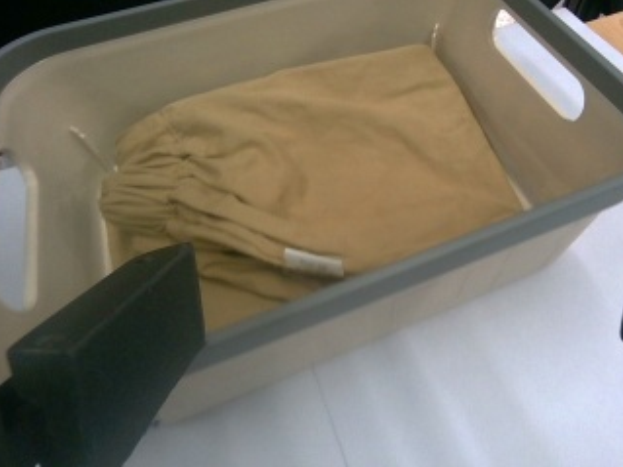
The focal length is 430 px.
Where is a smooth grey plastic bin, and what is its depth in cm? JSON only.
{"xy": [63, 88], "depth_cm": 22.3}
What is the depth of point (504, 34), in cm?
33.5
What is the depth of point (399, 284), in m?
0.141
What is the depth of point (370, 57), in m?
0.265
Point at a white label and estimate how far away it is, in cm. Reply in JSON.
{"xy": [305, 262], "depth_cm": 19.4}
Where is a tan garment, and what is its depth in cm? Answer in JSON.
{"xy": [325, 159], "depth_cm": 23.9}
